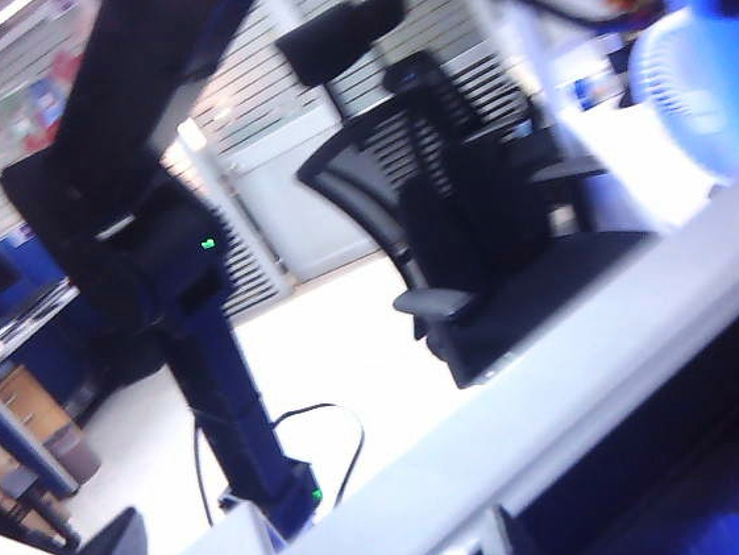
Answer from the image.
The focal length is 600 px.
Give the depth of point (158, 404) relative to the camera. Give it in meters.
Approx. 3.46 m.
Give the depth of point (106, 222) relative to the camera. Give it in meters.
Approx. 0.36 m.
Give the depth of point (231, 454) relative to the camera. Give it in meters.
Approx. 0.46 m.
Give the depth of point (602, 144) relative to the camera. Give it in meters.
Approx. 1.13 m.
